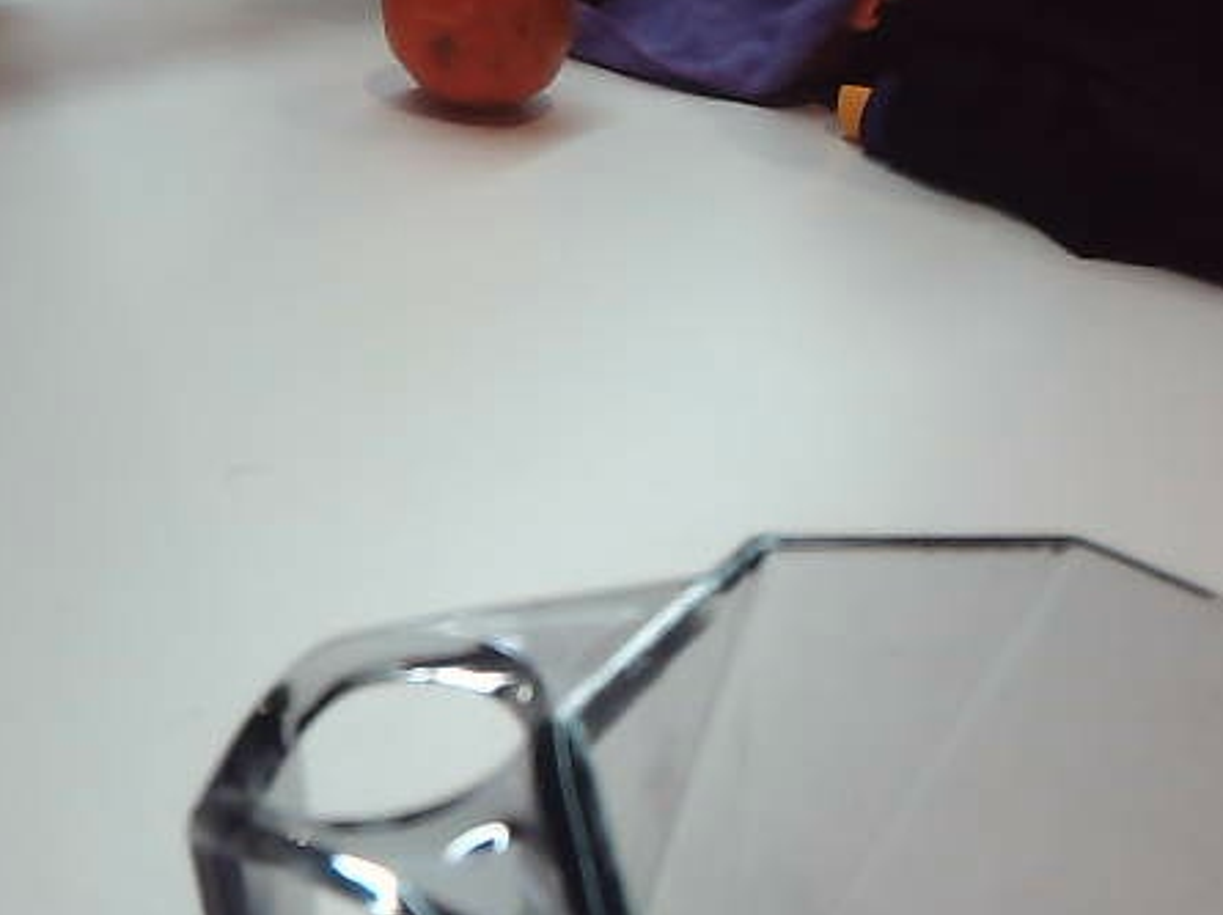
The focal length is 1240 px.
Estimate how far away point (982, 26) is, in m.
0.493
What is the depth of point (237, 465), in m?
0.299
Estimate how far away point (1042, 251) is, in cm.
46.8
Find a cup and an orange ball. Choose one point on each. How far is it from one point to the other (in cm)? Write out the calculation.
Cup: at (935, 869), depth ≈ 22.3 cm
Orange ball: at (476, 20), depth ≈ 48.5 cm
Offset across the image ≈ 28.6 cm
Depth offset = 48.5 - 22.3 = 26.2 cm
Straight-line distance = sqrt(offset across the image^2 + depth offset^2) = sqrt(28.6^2 + 26.2^2) = 38.8 cm
